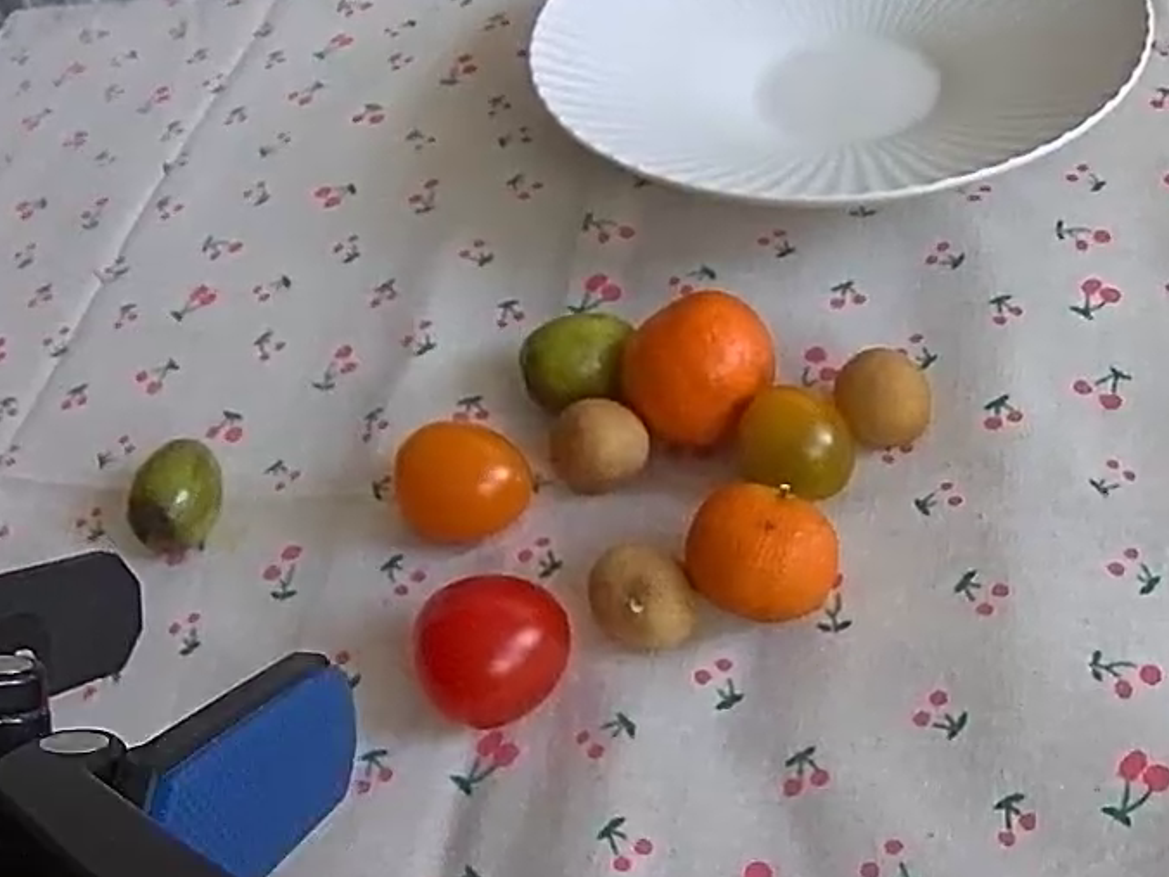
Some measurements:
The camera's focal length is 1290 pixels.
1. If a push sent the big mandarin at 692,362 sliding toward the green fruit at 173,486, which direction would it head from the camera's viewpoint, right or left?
left
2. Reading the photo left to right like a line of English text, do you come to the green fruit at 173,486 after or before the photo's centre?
before
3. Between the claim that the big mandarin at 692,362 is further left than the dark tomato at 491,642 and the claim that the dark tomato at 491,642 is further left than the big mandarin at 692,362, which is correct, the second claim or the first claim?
the second claim
